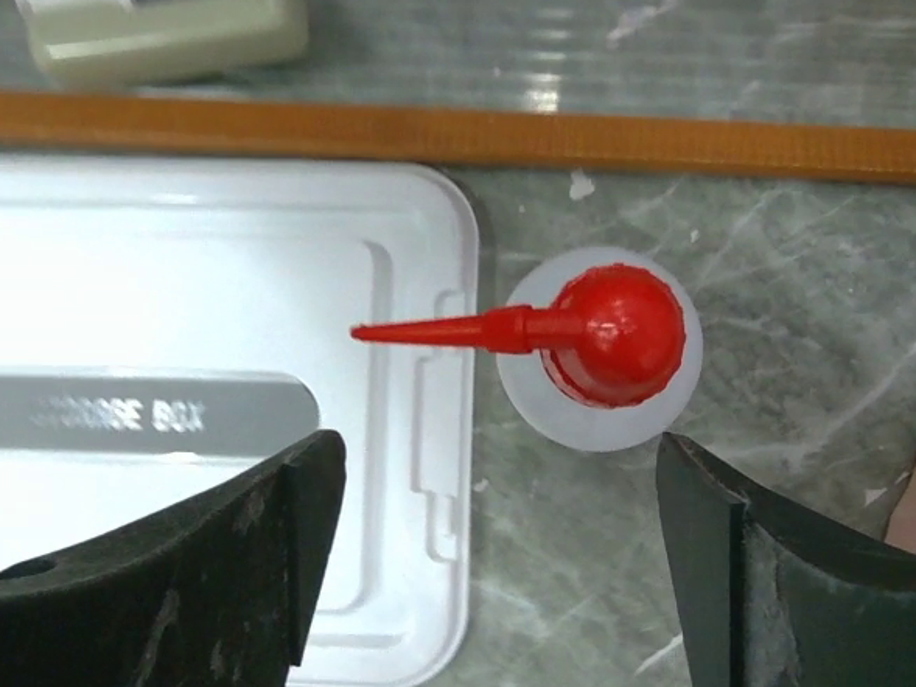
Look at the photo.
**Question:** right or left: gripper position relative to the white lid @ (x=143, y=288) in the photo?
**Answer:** Right

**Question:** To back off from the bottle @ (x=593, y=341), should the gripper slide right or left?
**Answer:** Left

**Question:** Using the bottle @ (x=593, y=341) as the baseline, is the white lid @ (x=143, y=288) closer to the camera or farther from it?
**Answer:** Farther

